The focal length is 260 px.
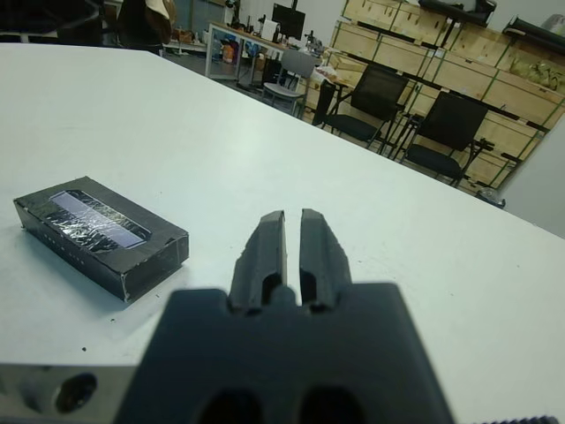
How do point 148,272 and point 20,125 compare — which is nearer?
point 148,272

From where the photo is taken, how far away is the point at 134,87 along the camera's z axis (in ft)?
1.650

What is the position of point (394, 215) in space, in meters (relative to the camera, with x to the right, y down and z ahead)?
(0.150, -0.016, 0.382)

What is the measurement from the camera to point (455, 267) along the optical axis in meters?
0.322

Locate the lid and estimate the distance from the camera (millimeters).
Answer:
(95, 216), 188 millimeters

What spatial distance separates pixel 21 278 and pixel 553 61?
3.337m

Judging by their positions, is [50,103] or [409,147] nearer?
[50,103]

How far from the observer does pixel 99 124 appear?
34.8cm

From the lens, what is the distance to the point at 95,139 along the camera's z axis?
1.044 feet

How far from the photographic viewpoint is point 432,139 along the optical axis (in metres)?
2.406

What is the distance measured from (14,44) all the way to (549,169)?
3051 millimetres

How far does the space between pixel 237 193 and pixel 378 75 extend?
275.1 cm

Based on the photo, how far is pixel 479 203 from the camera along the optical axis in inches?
21.31

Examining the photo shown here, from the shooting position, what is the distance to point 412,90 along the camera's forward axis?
2.679 metres

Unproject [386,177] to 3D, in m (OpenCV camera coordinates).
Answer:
(0.182, -0.095, 0.504)

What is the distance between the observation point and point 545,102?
2146 millimetres

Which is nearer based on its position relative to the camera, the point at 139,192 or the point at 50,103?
the point at 139,192

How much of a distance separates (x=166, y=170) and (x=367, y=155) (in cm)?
42.7
